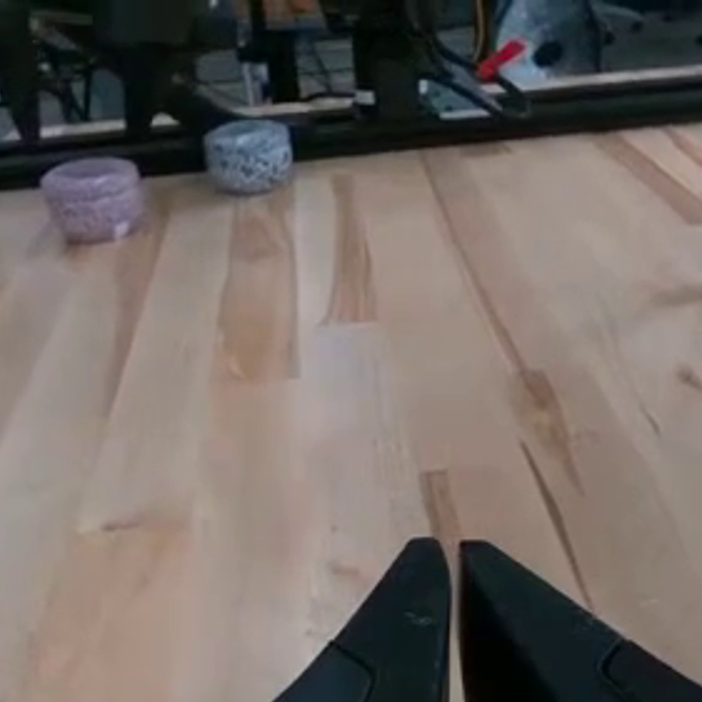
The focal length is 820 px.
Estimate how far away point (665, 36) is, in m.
3.564
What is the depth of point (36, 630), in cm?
26.5
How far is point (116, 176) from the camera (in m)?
0.520
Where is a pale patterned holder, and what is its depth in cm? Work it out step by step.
Location: (96, 186)
Edge pixels: (51, 210), (141, 190)
Size in pixels = √((141 - 51)² + (210 - 190)²) = 92 px
Real size ≈ 5.8 cm
Depth = focal length · real size / size in pixels = 820 · 5.8 / 92 = 51.7 cm
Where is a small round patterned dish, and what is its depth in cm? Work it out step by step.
Location: (246, 146)
Edge pixels: (206, 157), (291, 157)
Size in pixels = 291 - 206 = 85 px
Real size ≈ 6.1 cm
Depth = focal length · real size / size in pixels = 820 · 6.1 / 85 = 58.8 cm
